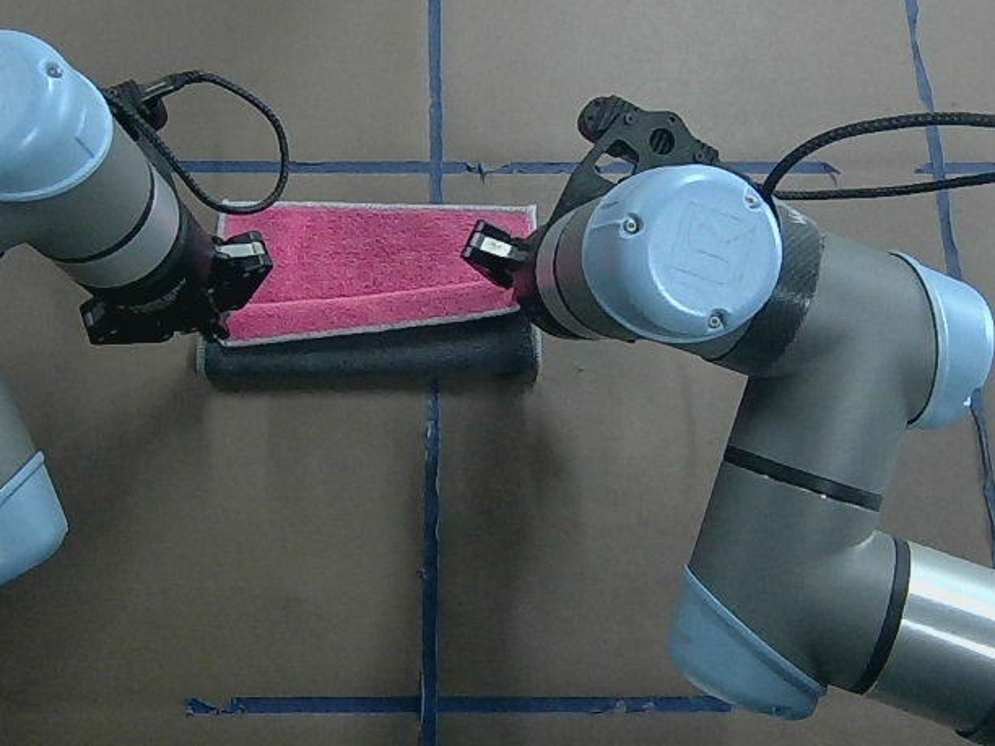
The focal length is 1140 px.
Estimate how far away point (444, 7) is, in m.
0.947
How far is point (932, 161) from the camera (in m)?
0.902
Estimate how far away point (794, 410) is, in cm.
51.6
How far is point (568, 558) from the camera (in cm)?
79.3
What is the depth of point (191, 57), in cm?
93.5
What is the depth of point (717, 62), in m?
0.935
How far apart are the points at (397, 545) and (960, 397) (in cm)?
40.2
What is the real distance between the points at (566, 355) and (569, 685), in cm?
23.3
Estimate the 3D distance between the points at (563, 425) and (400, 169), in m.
0.240
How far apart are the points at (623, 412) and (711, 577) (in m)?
0.306
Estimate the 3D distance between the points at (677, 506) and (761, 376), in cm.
29.4
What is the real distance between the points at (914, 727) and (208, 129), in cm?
67.1
